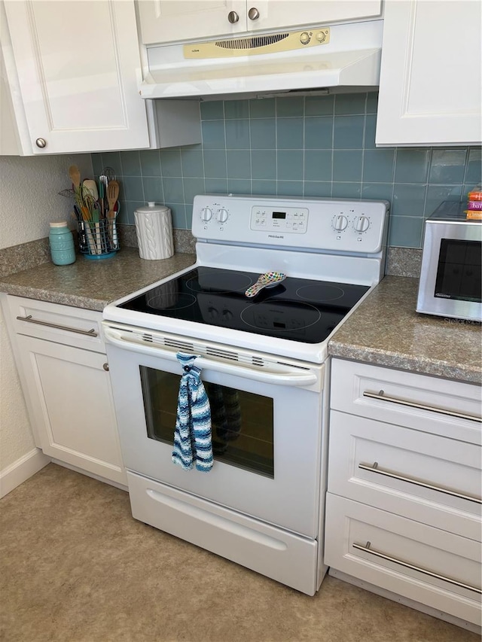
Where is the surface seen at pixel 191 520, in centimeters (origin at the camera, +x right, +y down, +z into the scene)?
(-17, 71, 175)

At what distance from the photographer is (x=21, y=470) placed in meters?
2.16

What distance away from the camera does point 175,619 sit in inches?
61.4

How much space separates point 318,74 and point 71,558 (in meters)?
1.78

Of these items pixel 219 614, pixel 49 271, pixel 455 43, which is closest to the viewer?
pixel 455 43

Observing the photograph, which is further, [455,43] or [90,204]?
[90,204]

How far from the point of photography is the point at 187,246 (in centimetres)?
216

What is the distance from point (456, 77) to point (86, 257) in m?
1.57

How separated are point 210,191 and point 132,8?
2.31 feet

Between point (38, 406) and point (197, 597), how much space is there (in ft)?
3.31

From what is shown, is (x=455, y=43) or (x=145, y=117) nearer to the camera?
(x=455, y=43)

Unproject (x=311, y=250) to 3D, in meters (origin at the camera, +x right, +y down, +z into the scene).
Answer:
(0.25, -0.26, 1.79)

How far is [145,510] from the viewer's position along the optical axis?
186 centimetres

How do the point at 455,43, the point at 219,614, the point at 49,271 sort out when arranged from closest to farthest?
the point at 455,43 < the point at 219,614 < the point at 49,271

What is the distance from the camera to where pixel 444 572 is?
1.39m

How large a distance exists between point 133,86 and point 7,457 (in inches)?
61.9

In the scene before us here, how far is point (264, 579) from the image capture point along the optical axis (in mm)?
1678

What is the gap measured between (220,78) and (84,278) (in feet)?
2.98

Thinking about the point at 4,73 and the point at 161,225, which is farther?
the point at 161,225

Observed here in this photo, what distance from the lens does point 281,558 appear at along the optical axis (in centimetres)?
158

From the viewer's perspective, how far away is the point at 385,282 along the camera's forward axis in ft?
5.57

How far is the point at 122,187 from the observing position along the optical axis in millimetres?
2236

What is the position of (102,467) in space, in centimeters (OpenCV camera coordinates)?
(-57, 60, 202)
